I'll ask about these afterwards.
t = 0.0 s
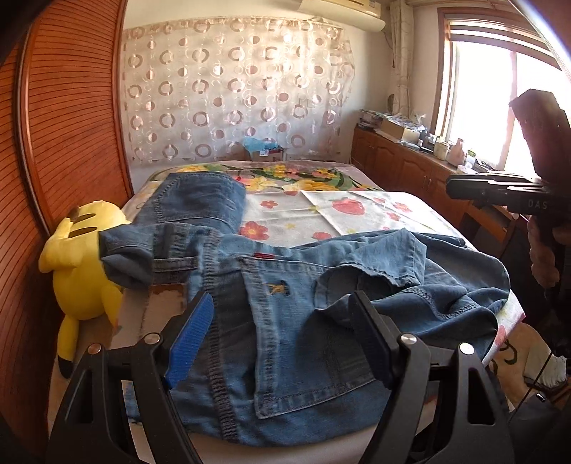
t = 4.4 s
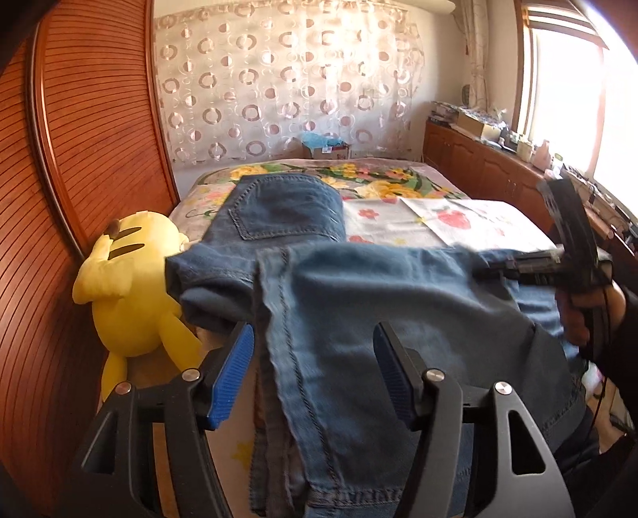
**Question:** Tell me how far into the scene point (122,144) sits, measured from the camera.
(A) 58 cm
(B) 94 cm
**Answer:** (A)

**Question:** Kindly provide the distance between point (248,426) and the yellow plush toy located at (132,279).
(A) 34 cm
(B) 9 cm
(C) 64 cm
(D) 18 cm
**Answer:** (A)

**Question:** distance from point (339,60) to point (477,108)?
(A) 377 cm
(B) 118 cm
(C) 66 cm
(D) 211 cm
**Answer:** (B)

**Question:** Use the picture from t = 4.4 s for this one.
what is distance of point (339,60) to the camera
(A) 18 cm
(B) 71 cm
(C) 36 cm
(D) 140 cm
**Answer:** (D)

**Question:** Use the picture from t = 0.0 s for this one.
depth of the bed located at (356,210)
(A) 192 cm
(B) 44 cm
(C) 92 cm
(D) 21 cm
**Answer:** (B)

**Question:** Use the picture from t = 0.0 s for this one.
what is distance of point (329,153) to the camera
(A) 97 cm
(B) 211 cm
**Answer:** (B)

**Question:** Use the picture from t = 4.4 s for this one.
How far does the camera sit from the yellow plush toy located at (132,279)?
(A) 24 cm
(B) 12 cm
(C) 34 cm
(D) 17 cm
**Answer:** (C)

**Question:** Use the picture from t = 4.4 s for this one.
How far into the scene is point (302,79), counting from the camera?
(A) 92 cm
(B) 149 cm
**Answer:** (B)

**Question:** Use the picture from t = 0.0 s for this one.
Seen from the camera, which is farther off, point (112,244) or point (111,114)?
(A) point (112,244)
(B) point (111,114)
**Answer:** (B)

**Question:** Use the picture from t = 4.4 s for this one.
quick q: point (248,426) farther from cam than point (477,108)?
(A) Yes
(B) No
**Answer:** (B)

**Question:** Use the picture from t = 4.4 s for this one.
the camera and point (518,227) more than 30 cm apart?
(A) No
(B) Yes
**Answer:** (B)

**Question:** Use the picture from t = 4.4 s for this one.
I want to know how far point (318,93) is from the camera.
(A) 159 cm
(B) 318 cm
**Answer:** (A)

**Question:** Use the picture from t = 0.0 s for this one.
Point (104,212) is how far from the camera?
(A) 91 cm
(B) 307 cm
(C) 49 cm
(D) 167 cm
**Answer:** (C)

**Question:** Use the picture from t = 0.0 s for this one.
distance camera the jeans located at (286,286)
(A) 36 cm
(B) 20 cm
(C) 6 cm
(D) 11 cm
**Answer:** (B)

